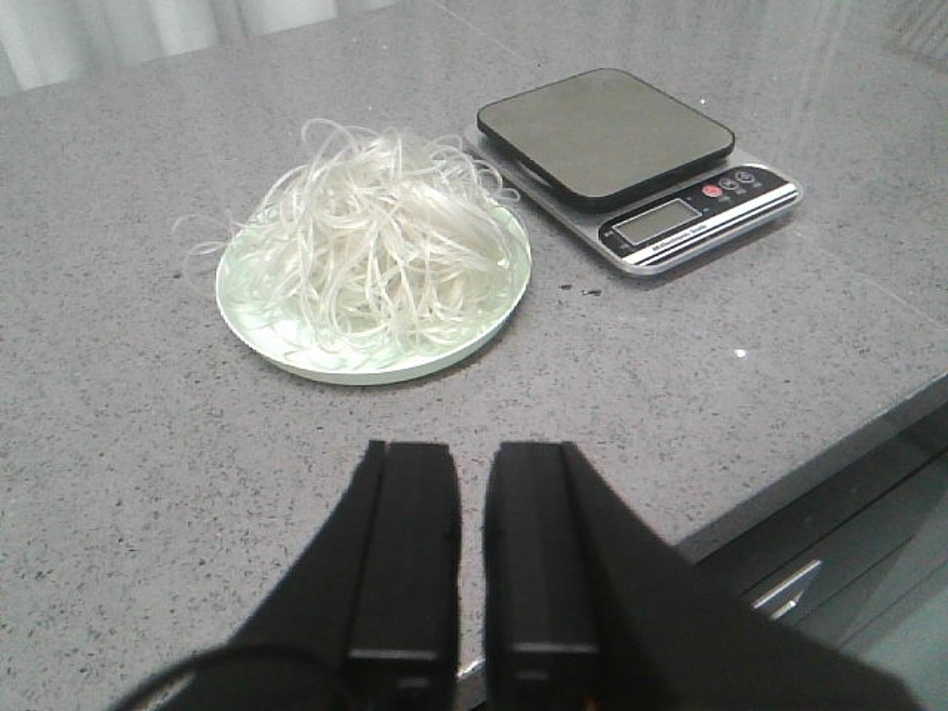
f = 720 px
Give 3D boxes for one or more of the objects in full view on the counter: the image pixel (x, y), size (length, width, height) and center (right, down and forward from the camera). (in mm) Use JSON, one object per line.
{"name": "white plate", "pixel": [268, 338], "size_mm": [169, 70, 22], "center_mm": [-56, -8, 392]}

